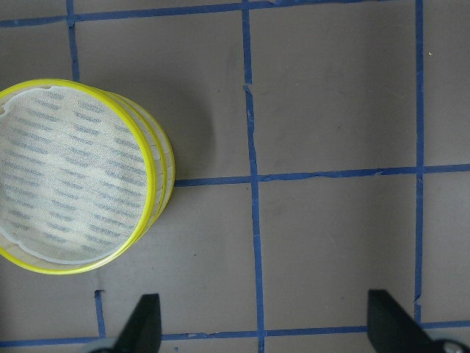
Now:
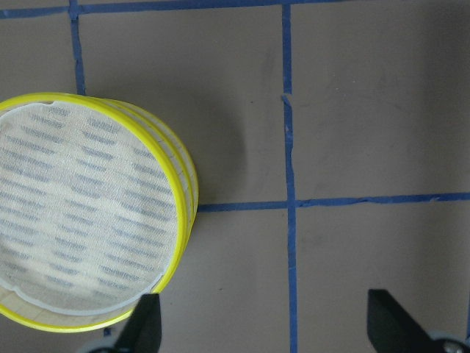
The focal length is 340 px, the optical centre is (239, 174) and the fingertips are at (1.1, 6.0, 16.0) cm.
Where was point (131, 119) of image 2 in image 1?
[113, 101]
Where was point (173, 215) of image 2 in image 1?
[146, 180]
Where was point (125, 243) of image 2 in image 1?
[109, 204]
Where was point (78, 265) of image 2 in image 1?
[70, 223]
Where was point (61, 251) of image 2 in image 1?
[56, 212]
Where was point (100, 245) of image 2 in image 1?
[88, 206]
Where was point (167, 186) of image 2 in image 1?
[141, 156]
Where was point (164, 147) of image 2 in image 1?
[140, 123]
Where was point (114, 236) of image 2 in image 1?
[100, 199]
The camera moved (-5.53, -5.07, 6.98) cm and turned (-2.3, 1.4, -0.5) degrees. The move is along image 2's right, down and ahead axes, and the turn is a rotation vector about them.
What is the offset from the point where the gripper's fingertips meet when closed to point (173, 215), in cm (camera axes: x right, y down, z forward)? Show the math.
In image 1: (146, 180)
Lens distortion: small
Without the rotation = (146, 180) rotated by (2.3, -1.4, 0.5) degrees = (137, 165)
Disparity in y = 165 - 215 = -50 px
Pixels from centre = 165 - 174 = -9 px
Depth = (focal length × move down - pixels from centre × move ahead) / disparity = (340 × (-5.07) - (-9) × 6.98) / (-50) = (-1723.8 - (-62.82)) / (-50) = -1660.98 / (-50) = 33.2 cm
Right of the camera = (x - centre x) × depth / focal length = (173 - 239) × 33.2 / 340 = -6.4 cm
Down from the camera = (y - centre y) × depth / focal length = (215 - 174) × 33.2 / 340 = 4.0 cm
Offset = (right, down, depth) - fingertips = (-6.4, 4.0, 33.2) - (1.1, 6.0, 16.0) = (-7.5, -2.0, 17.2) cm
Between the fingers? no
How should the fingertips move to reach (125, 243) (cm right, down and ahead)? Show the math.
In image 1: (109, 204)
Lens distortion: small
Without the rotation = (109, 204) rotated by (2.3, -1.4, 0.5) degrees = (100, 189)
Disparity in y = 189 - 243 = -54 px
Pixels from centre = 189 - 174 = 15 px
Depth = (focal length × move down - pixels from centre × move ahead) / disparity = (340 × (-5.07) - 15 × 6.98) / (-54) = (-1723.8 - 104.7) / (-54) = -1828.5 / (-54) = 33.9 cm
Right of the camera = (x - centre x) × depth / focal length = (125 - 239) × 33.9 / 340 = -11.4 cm
Down from the camera = (y - centre y) × depth / focal length = (243 - 174) × 33.9 / 340 = 6.9 cm
Offset = (right, down, depth) - fingertips = (-11.4, 6.9, 33.9) - (1.1, 6.0, 16.0) = (-12.5, 0.9, 17.9) cm
Between the fingers? no
